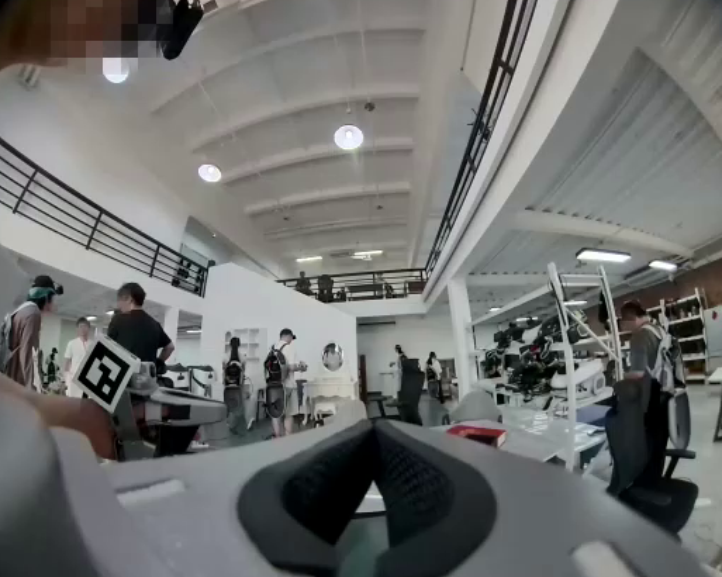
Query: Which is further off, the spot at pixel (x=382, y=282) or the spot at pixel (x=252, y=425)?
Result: spot at pixel (x=382, y=282)
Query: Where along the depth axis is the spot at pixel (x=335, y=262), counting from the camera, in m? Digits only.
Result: 8.93
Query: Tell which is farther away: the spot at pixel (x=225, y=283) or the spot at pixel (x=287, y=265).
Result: spot at pixel (x=287, y=265)
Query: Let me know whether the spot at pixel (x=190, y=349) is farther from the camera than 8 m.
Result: No
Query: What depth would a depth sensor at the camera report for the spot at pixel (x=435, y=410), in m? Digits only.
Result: 4.00
